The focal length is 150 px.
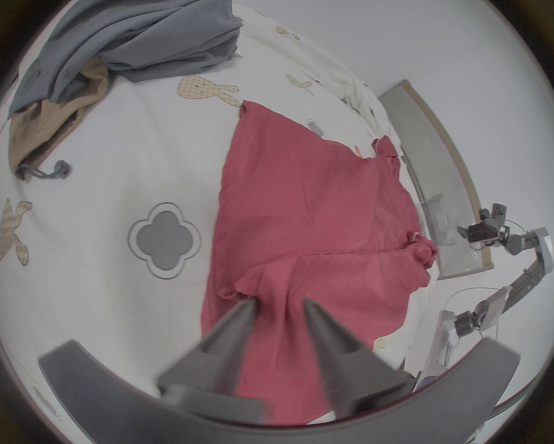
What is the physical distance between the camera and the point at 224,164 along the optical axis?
0.396 ft

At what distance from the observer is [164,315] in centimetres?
7.0

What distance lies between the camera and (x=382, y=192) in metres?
0.29

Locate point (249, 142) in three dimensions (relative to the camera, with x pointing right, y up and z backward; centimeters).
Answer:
(-2.6, 7.5, -13.1)

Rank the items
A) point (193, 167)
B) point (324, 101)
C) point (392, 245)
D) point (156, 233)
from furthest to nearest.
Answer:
point (324, 101), point (392, 245), point (193, 167), point (156, 233)

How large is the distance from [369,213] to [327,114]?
0.832 ft

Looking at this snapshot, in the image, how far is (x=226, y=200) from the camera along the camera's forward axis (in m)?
0.11

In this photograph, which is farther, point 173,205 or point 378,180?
point 378,180

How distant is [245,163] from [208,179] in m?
0.04

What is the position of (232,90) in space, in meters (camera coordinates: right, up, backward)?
(-0.059, 0.176, -0.158)

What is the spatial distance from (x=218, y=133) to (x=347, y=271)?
17.9 cm

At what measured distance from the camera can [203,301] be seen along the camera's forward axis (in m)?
0.09

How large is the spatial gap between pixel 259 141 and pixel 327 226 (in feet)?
0.35

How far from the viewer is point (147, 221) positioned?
0.261ft

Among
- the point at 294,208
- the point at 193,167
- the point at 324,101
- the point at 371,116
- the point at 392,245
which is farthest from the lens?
the point at 371,116

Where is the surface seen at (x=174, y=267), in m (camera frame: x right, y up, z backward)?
(-0.065, -0.029, -0.083)

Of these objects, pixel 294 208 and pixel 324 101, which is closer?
pixel 294 208

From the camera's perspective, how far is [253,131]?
0.14 metres

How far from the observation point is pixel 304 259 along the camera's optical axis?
11.1 centimetres

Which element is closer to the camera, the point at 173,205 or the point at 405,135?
the point at 173,205

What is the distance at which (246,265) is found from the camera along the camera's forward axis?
9.3 centimetres

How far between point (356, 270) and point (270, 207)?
0.10 m

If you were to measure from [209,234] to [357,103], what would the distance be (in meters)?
0.68
